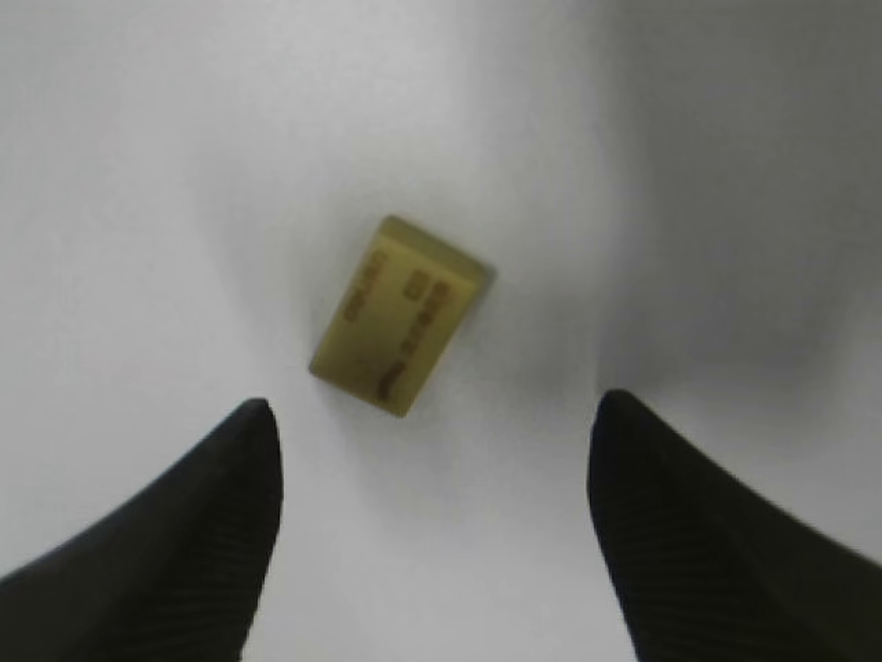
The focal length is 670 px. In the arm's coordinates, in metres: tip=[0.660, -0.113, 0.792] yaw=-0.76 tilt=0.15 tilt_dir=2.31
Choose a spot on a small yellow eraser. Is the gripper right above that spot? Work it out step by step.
Small yellow eraser: pixel (401, 312)
Going straight down, the gripper lands at: (443, 421)
Error right in the image ~ -0.007 m
Error up in the image ~ 0.024 m
Image right, in the arm's axes = (cos(yaw), sin(yaw)) = (cos(-0.76), sin(-0.76)) = (0.725, -0.689)
Image up, in the arm's axes = (-sin(yaw), cos(yaw)) = (0.689, 0.725)
Move = error right * image right + error up * image up = -0.007 * (0.725, -0.689) + 0.024 * (0.689, 0.725) = (0.011, 0.022) m
Target = tip + move = (0.660, -0.113) + (0.011, 0.022) = (0.671, -0.091) m
Distance to move = sqrt(0.011**2 + 0.022**2) = 0.025 m
Lined up (within 0.02 m)? 0.025 >= 0.02, so no
